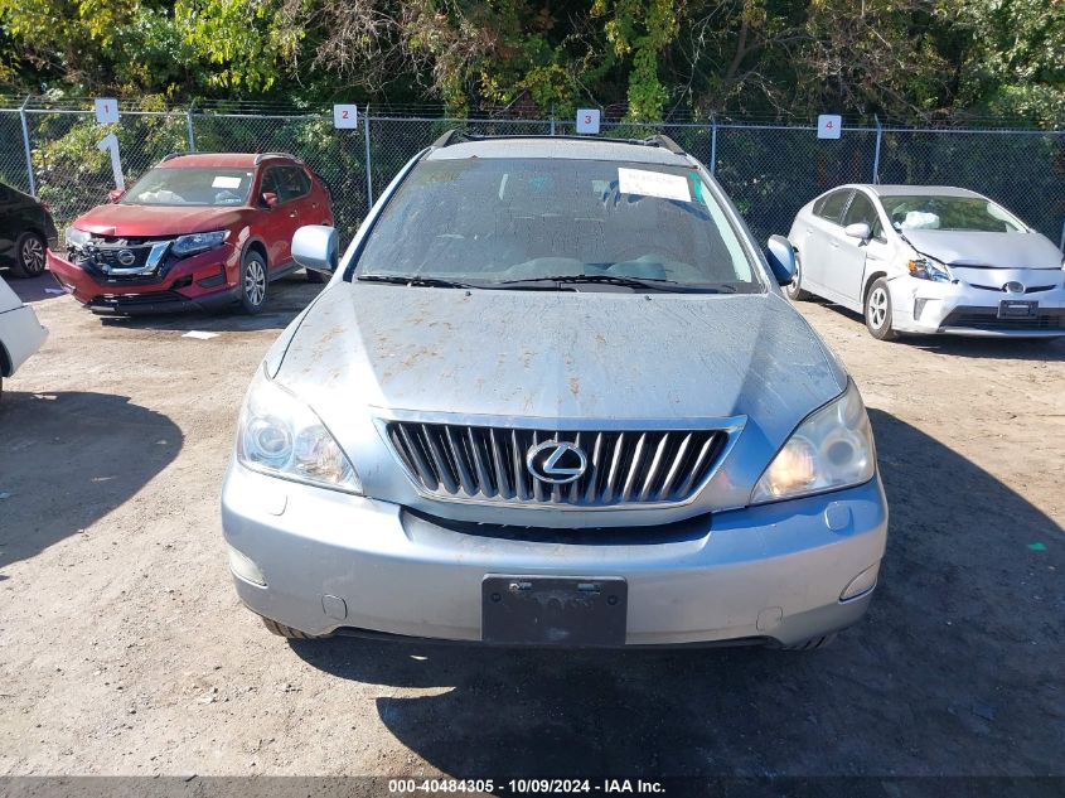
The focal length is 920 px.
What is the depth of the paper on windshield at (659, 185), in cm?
427.7
